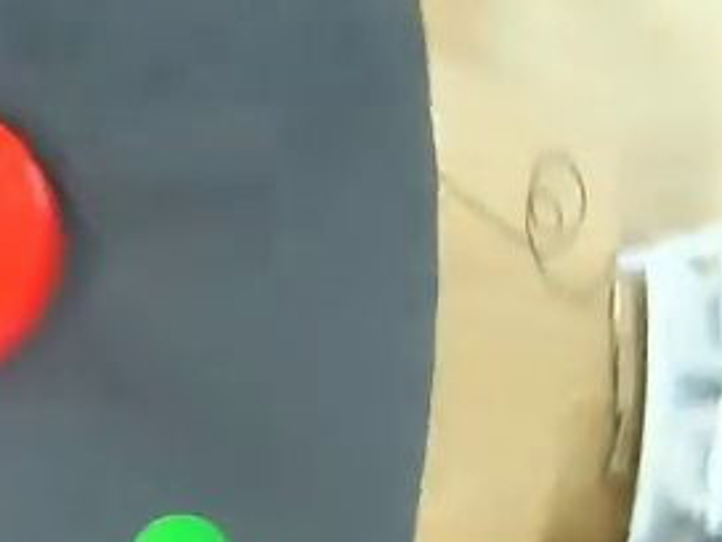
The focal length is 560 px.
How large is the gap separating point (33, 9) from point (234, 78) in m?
0.148

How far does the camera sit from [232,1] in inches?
14.13

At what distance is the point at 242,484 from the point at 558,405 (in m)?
1.138

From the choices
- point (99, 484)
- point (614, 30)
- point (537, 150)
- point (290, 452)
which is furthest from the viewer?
point (614, 30)

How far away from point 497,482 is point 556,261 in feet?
1.770

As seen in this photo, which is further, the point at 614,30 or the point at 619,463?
the point at 614,30

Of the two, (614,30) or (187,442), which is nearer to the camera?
(187,442)

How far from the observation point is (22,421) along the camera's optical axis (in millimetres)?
264

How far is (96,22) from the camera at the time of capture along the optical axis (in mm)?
321

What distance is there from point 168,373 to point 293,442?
3.35 inches

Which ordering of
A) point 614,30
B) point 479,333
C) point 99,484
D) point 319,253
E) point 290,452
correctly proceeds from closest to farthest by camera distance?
point 99,484, point 290,452, point 319,253, point 479,333, point 614,30

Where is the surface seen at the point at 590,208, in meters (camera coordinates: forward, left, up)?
(1.420, -0.622, 0.188)

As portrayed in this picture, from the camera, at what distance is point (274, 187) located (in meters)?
0.345

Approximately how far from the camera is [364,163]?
371 mm

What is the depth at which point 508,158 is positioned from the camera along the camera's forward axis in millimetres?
1338

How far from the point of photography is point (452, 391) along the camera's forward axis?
1.180 m

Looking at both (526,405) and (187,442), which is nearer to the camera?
(187,442)

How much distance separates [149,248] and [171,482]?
138 mm

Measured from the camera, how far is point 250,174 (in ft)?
1.118

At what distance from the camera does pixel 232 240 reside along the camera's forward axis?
0.329m

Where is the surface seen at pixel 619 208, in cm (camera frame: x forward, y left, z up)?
(146.7, -73.8, 20.3)

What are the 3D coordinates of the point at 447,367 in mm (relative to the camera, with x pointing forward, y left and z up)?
(1184, -187, -198)

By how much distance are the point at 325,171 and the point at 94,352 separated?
0.596ft
